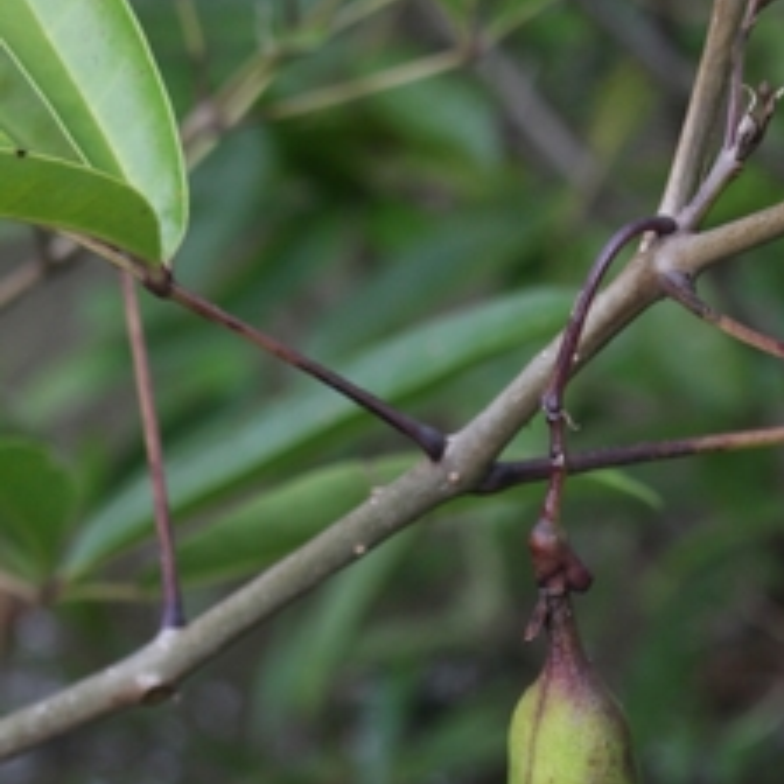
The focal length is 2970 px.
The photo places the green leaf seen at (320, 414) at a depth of 51.5 centimetres.
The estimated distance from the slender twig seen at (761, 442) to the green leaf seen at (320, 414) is 14.3 centimetres.
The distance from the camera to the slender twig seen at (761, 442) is 39.1 centimetres.
